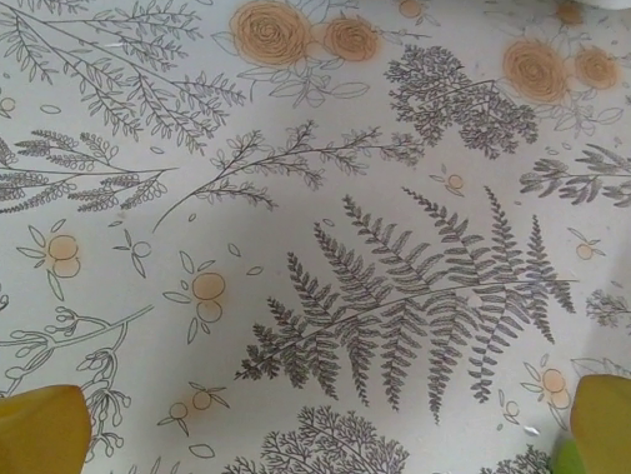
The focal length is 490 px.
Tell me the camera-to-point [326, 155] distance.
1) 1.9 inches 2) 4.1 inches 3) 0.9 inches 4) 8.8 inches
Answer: 4
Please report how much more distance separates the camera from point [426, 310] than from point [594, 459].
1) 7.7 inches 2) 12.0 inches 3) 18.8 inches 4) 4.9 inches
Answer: 4
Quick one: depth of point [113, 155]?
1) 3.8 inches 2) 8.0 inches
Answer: 2
